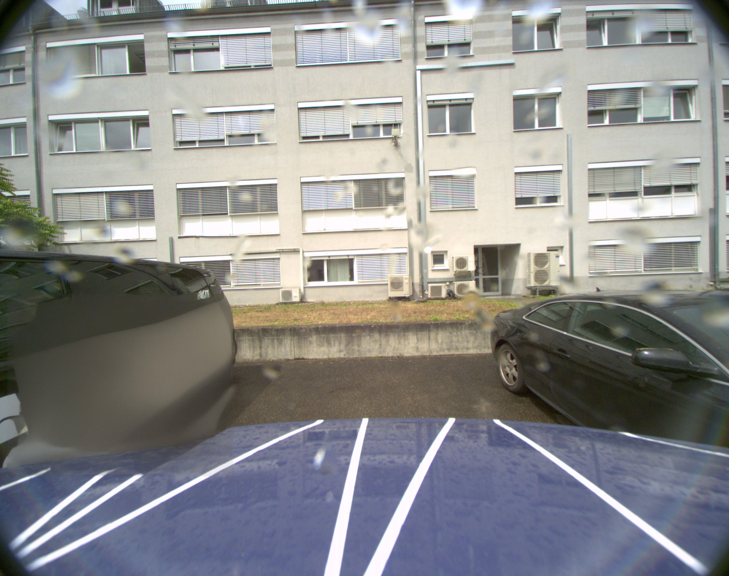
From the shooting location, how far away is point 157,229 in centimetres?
1065

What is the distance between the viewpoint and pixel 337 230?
34.8 ft

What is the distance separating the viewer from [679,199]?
10185mm

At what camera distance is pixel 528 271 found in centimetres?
1011

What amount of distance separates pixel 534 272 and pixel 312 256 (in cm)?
862

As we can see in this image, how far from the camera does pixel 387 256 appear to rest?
1041 centimetres

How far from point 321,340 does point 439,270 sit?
275 inches

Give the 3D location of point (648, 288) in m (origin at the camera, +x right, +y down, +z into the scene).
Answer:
(11.19, -0.11, 10.15)

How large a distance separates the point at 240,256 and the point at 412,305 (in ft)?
23.8

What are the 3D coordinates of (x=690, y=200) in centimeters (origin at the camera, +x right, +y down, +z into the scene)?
(1292, -358, 1019)

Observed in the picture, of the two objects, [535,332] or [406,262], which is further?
[406,262]

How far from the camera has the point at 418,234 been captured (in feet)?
33.8

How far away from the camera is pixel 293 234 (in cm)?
1045

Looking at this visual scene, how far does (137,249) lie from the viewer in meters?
10.7

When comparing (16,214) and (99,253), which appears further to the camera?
(99,253)

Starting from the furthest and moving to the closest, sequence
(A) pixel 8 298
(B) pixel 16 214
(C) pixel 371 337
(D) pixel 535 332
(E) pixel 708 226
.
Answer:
(E) pixel 708 226
(B) pixel 16 214
(C) pixel 371 337
(D) pixel 535 332
(A) pixel 8 298

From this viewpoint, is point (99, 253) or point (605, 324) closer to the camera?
point (605, 324)

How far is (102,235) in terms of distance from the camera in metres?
10.9

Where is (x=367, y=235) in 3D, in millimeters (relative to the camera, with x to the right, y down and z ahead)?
(50, -2247, 10400)

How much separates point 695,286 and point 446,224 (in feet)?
33.2

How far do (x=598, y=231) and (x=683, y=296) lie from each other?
10.8ft

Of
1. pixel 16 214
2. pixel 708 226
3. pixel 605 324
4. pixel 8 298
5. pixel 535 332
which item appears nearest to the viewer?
pixel 8 298

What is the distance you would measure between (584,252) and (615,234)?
4.48 ft
